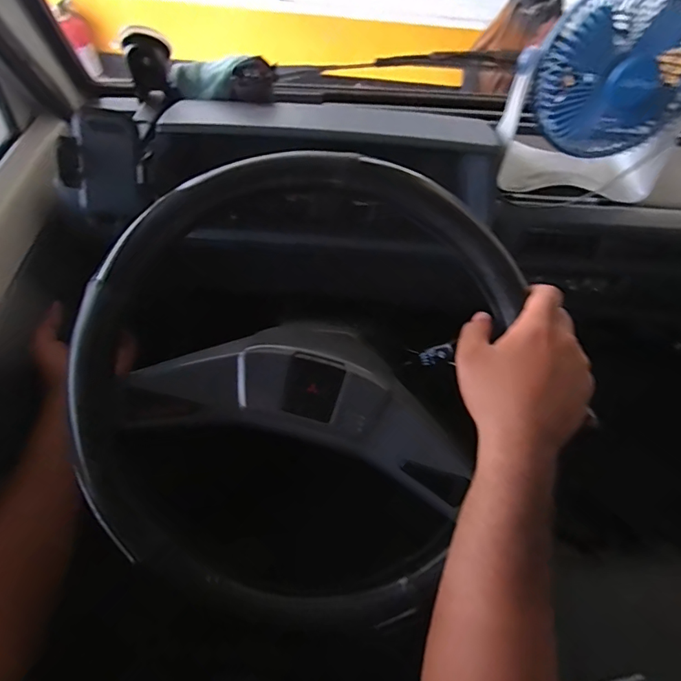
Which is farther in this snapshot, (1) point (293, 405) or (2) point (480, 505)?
(1) point (293, 405)

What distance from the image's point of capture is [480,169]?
0.520 meters

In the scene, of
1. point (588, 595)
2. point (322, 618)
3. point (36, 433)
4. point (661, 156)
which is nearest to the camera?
point (322, 618)

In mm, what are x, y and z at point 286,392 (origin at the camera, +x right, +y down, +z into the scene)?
(-48, 47, 392)

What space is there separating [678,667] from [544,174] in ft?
2.224

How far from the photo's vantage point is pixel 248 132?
1.527ft

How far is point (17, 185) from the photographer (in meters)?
0.518

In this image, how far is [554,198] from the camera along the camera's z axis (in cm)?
55.3

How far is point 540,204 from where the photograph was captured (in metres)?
0.538

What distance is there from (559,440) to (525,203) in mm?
322

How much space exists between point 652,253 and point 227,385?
1.757 ft

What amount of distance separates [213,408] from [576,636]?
696mm

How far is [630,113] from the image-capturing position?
49.1 cm

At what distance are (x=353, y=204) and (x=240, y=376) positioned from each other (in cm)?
30.8

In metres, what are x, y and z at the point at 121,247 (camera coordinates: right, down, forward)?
(-0.179, -0.076, 0.361)

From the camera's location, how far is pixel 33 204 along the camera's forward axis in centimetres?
52.0

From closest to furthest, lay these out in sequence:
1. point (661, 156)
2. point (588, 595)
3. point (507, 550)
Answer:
point (507, 550), point (661, 156), point (588, 595)

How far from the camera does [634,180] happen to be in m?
0.552

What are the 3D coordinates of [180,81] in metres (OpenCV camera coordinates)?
(-0.214, -0.344, 0.594)

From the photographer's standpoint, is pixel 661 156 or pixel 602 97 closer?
pixel 602 97

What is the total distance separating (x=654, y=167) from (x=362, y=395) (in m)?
0.459

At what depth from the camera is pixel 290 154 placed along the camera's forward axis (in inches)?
14.63

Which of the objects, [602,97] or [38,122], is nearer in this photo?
[602,97]
